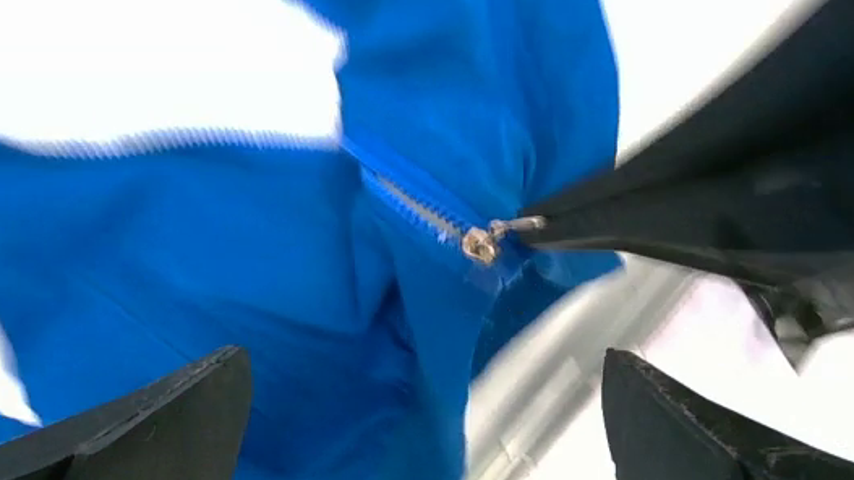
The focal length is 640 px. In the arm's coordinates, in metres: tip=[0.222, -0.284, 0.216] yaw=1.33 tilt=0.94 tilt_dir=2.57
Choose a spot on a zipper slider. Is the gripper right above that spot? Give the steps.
Zipper slider: pixel (482, 239)
Spot straight below the gripper: (308, 325)
Offset right in the image ≈ 0.032 m
Offset up in the image ≈ 0.032 m
Image right, in the arm's axes = (cos(yaw), sin(yaw)) = (cos(1.33), sin(1.33)) = (0.238, 0.971)
Image up, in the arm's axes = (-sin(yaw), cos(yaw)) = (-0.971, 0.238)
Move = offset right × image right + offset up × image up = 0.032 × (0.238, 0.971) + 0.032 × (-0.971, 0.238) = (-0.023, 0.039) m
Goal = tip + move = (0.222, -0.284) + (-0.023, 0.039) = (0.199, -0.245) m
Distance to move = √((-0.023)² + 0.039²) = 0.045 m
Lined up (within 0.02 m)? 0.045 ≥ 0.02, so no
